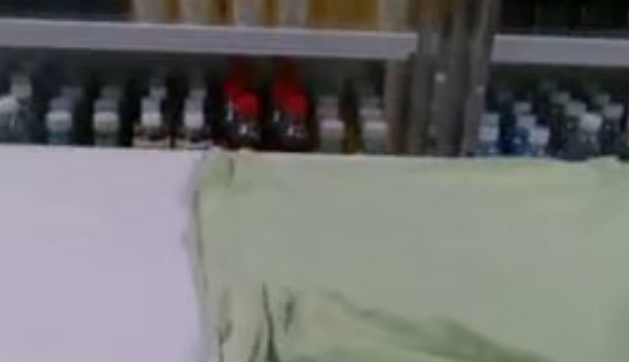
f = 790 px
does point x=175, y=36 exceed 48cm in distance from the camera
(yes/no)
yes
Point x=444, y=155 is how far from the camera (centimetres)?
118.6cm
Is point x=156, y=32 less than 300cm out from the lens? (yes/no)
yes
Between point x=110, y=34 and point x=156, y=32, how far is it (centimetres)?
6.6cm
